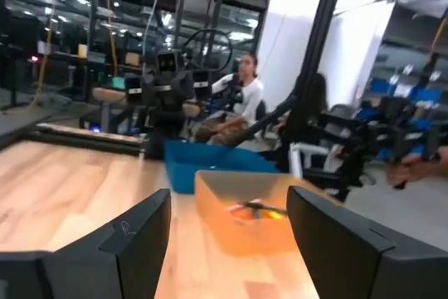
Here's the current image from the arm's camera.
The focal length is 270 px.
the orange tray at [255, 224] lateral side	right
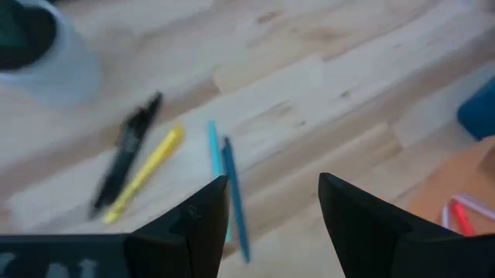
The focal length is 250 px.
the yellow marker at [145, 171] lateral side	left
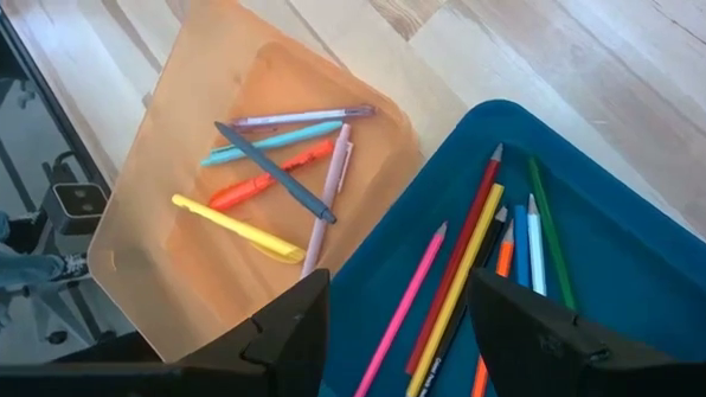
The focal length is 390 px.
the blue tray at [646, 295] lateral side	right
